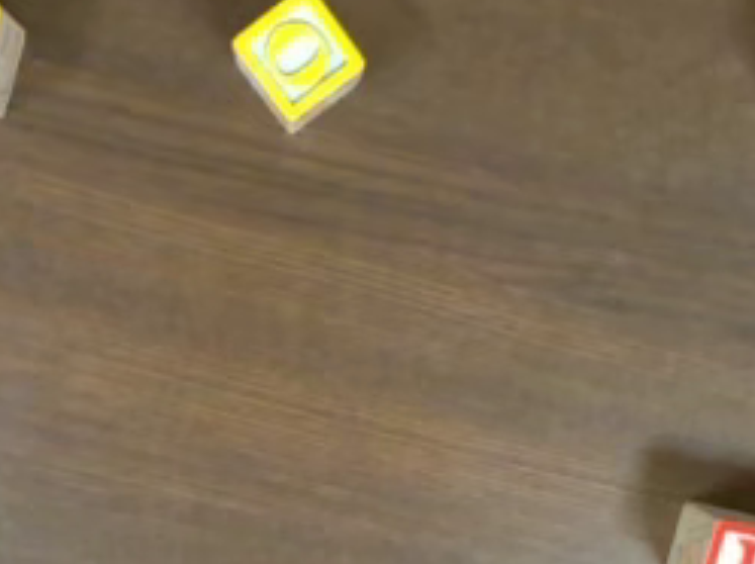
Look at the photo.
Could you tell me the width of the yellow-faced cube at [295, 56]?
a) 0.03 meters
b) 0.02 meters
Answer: a)
